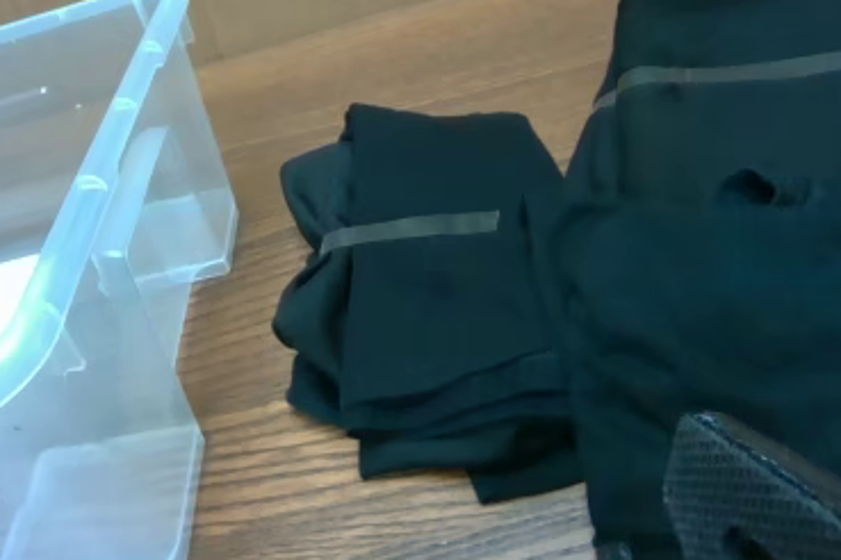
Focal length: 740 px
(1) How far to the side of the end effector does the large black garment at (789,276) lie?
Solution: 14.1 cm right or so.
(2) distance camera the large black garment at (789,276)
Solution: Around 22.4 cm.
